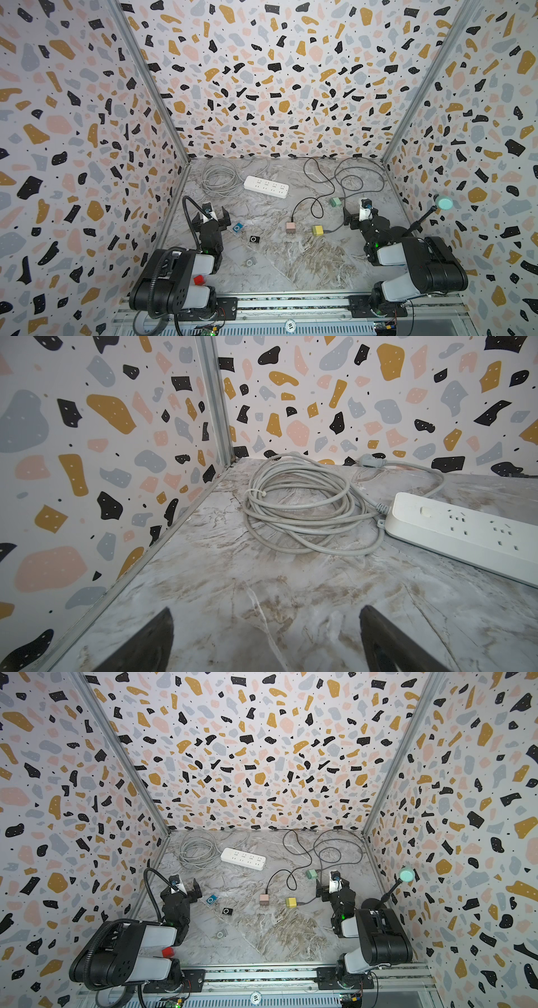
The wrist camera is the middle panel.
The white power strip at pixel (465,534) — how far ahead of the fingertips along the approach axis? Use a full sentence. Along the tool axis, the white power strip at pixel (465,534) sits beyond the tool tip by 0.13 meters.
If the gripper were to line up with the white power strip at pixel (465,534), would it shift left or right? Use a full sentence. From the hand's current position, the white power strip at pixel (465,534) is to the right.
